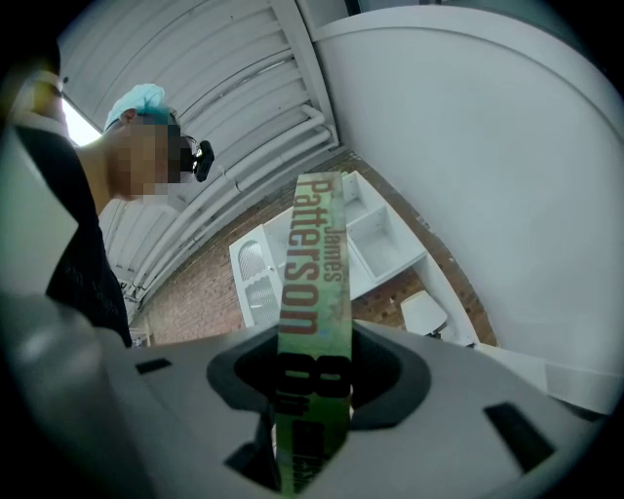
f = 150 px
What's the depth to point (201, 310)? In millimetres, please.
1254 mm

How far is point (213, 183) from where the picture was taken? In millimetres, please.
1084 mm

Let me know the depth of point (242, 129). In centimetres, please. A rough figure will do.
110 cm

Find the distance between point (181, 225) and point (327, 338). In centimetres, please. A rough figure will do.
176 cm

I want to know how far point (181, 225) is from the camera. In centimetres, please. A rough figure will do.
118 cm

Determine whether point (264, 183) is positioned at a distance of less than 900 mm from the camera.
No

